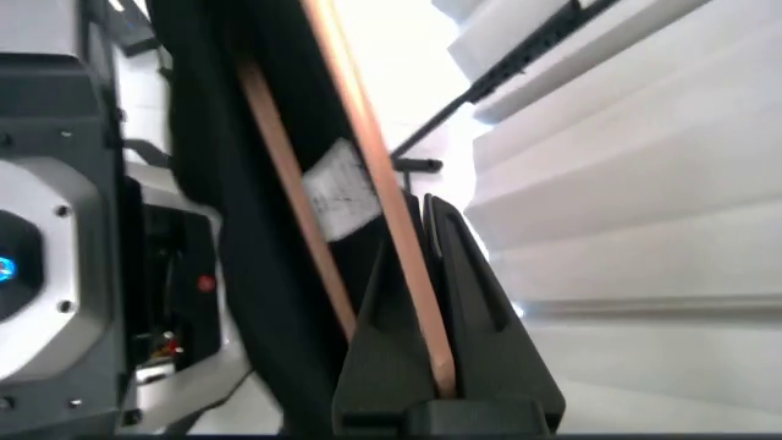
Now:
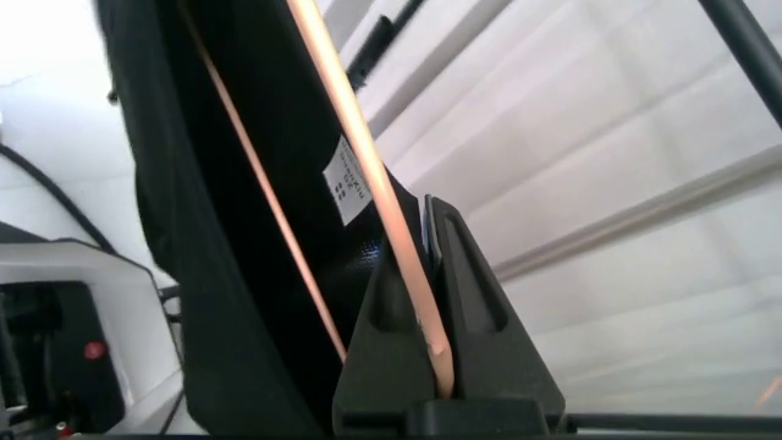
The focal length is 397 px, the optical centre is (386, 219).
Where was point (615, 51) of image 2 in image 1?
out of view
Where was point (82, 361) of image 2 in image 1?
[195, 289]
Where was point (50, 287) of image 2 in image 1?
[180, 215]
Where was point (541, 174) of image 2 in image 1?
[709, 212]
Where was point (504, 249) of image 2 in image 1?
[629, 282]
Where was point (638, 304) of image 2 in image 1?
out of view
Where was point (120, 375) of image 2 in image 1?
[223, 311]
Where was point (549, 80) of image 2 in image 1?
[762, 99]
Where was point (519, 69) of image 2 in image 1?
[721, 77]
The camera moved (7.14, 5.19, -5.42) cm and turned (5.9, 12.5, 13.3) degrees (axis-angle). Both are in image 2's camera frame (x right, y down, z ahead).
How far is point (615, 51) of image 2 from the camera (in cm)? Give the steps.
In image 1: out of view, so can't triangulate
Depth ≈ 75.5 cm
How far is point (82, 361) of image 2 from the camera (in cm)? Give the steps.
In image 1: (195, 289)
Lens distortion: small
Without the rotation = (195, 289) rotated by (-5.9, -12.5, -13.3) degrees = (97, 407)
Disparity in y = 407 − 361 = 46 px
Pixels from centre = 407 − 219 = 188 px
Depth = (focal length × move down − pixels from centre × move ahead) ÷ disparity = (397 × 5.19 − 188 × (-5.42)) ÷ 46 = (2060.43 − (-1018.96)) ÷ 46 = 3079.39 ÷ 46 = 66.9 cm
